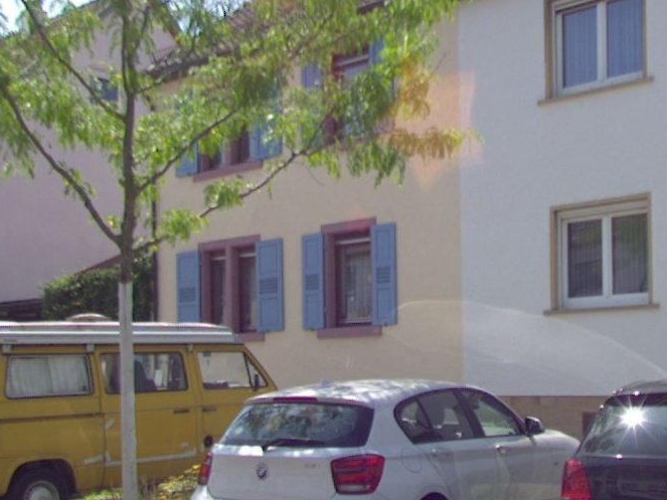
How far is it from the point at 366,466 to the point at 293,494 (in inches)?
20.3

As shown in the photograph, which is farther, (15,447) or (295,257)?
(295,257)

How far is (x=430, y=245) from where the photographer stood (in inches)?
593

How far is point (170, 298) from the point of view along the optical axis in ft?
63.0

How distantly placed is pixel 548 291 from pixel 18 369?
7.01 m

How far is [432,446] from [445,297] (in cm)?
792

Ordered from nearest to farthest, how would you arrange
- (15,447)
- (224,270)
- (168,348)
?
(15,447) → (168,348) → (224,270)

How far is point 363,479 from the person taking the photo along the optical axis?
640cm

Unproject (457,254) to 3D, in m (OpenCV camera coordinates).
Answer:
(1.83, 0.07, 14.69)

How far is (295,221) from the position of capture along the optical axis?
671 inches

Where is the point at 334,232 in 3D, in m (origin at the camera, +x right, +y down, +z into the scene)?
(0.04, -0.25, 16.45)

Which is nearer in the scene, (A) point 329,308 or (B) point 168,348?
(B) point 168,348

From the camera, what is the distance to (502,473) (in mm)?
7623

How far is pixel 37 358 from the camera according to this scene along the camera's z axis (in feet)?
33.1

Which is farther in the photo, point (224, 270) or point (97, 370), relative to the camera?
point (224, 270)

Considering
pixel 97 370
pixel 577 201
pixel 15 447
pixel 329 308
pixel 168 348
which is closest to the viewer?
pixel 15 447

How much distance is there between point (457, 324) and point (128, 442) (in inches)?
226

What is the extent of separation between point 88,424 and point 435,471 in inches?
185

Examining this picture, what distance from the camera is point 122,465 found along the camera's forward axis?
1047cm

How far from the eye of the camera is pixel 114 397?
34.5ft

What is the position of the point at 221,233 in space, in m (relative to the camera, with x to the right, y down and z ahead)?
(-1.97, -0.26, 18.26)

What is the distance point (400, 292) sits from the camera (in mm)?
15351

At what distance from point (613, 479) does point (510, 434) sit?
8.90ft
